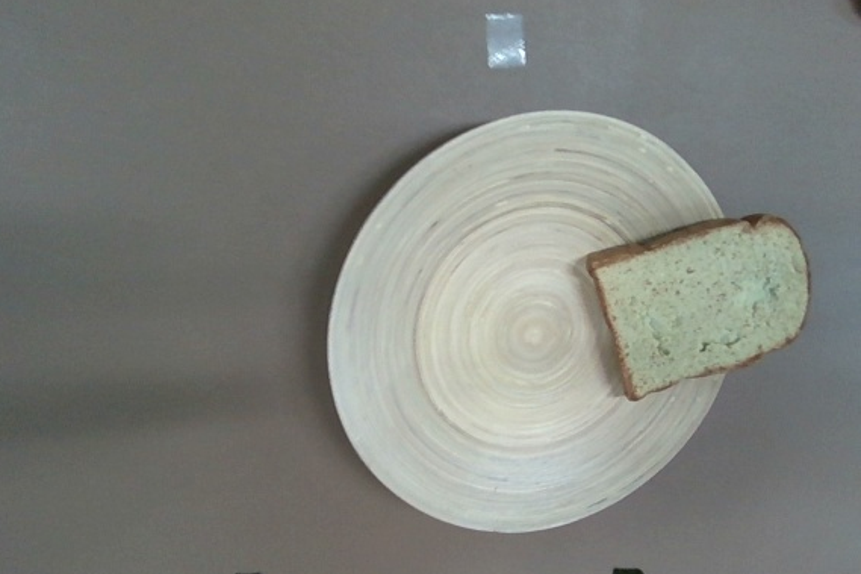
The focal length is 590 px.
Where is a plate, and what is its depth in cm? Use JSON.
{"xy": [475, 376], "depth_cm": 43.0}
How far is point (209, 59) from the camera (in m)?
0.32
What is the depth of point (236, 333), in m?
0.38
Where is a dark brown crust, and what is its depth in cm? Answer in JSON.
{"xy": [683, 233], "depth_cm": 40.1}
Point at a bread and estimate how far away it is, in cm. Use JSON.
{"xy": [704, 297], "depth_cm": 41.2}
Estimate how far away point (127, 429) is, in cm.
37.7
